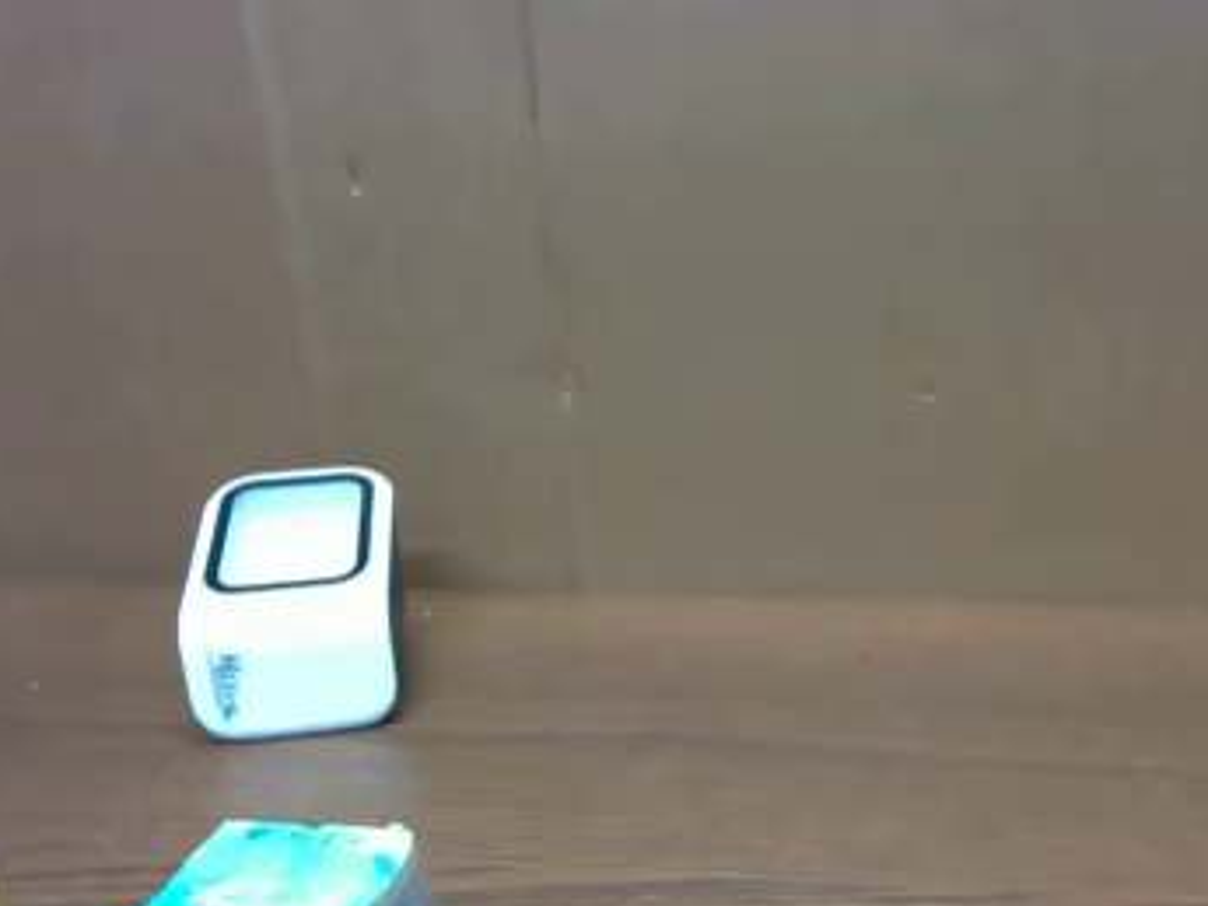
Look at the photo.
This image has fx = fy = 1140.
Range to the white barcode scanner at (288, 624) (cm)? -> 49.1 centimetres.
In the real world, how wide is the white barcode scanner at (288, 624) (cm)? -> 9.3 centimetres.
